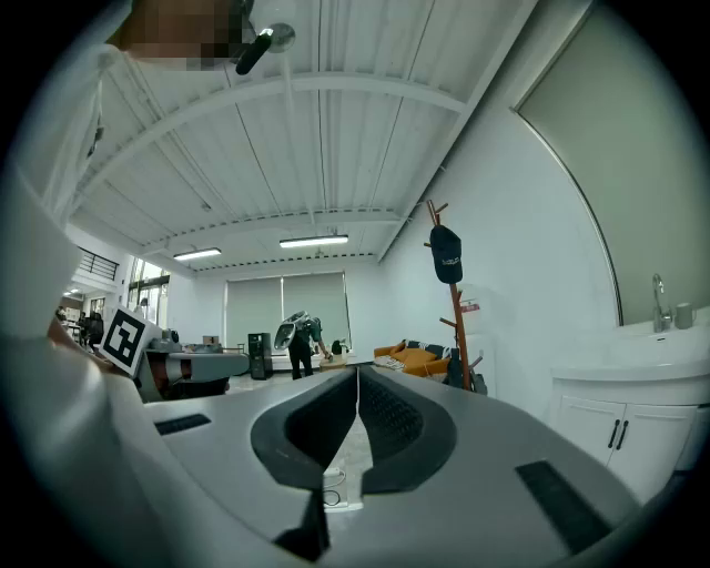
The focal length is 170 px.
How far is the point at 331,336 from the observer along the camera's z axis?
13.904 feet

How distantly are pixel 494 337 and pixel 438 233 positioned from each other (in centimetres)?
118.9

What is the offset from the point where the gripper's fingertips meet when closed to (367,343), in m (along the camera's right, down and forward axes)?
(0.259, 1.458, 4.056)

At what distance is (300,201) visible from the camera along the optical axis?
2282 millimetres

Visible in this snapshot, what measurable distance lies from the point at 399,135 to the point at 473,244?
1.388 meters

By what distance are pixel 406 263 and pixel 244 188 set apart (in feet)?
9.533

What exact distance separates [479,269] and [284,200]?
2.632 meters

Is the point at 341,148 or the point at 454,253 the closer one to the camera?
the point at 454,253

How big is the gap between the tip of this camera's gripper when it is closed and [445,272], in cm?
77.5

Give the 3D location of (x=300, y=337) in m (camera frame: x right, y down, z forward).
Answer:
(-0.942, 0.865, 2.574)

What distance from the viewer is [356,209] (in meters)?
2.637

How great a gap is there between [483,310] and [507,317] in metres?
0.259

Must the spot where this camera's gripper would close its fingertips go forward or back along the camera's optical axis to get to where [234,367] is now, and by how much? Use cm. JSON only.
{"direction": "forward", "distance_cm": 5.4}

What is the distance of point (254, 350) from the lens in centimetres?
327.2

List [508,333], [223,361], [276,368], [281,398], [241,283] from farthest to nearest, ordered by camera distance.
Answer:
[241,283] → [276,368] → [508,333] → [223,361] → [281,398]

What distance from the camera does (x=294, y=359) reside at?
98.36 inches

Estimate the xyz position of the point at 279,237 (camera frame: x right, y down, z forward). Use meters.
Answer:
(-1.617, -0.960, 3.174)

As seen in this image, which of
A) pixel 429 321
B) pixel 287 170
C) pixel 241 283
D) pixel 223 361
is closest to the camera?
pixel 223 361

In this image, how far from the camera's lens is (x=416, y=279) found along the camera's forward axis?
2.741 metres

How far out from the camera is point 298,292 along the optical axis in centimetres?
435.4

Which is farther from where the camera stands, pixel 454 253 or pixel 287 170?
pixel 287 170

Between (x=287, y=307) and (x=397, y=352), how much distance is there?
2966mm

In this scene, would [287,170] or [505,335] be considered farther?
[287,170]

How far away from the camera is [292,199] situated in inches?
87.08

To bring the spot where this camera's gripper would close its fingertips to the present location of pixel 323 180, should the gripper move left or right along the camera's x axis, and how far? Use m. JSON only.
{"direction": "left", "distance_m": 0.445}

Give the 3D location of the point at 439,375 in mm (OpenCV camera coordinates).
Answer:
(957, 1062, 1701)

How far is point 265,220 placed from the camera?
2.487 metres
